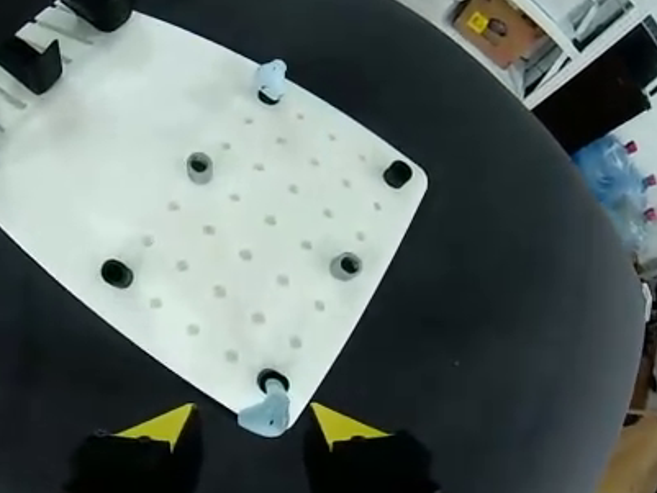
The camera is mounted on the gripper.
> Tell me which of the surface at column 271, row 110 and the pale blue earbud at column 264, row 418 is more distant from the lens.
The surface at column 271, row 110 is farther.
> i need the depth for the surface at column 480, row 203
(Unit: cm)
Roughly 21.0 centimetres from the viewpoint.
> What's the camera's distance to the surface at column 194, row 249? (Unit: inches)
The surface at column 194, row 249 sits about 5.6 inches away.
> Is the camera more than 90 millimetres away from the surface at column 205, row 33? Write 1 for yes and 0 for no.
1
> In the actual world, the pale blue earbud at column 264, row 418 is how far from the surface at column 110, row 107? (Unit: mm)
It's about 168 millimetres.
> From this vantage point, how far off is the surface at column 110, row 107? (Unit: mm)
The surface at column 110, row 107 sits about 146 millimetres away.
